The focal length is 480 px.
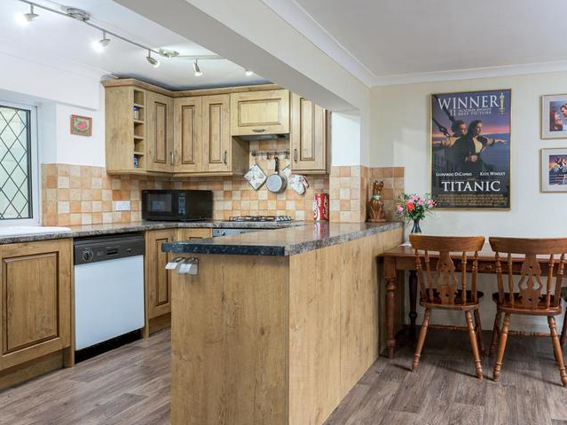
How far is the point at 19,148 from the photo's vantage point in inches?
162

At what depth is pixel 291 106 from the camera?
4.43 metres

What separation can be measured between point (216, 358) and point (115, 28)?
2.37 metres

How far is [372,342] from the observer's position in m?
3.24

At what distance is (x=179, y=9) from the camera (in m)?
2.09

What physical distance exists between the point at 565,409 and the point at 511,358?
0.87m

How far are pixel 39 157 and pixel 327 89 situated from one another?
2445mm

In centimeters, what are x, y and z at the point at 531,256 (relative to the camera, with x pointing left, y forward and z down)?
(-150, 275, 27)

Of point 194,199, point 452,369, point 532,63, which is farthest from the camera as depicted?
point 194,199

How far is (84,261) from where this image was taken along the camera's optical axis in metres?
3.56

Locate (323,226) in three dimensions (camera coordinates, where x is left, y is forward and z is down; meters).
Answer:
(-0.29, 3.43, 0.10)

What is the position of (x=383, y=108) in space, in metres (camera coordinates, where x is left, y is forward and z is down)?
(-0.93, 4.39, -0.95)

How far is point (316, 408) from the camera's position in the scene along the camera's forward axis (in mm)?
2269

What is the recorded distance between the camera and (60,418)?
261 cm

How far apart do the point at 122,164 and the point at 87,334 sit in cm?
159

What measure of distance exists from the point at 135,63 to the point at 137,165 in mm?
933

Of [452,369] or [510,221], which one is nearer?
[452,369]

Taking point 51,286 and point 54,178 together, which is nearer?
point 51,286

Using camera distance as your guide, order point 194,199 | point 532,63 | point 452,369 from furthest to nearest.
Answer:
point 194,199 > point 532,63 > point 452,369

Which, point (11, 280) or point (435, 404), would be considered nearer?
point (435, 404)

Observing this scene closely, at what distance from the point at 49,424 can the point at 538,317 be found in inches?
143

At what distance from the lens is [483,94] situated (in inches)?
158

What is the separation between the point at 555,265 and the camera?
2.89 meters
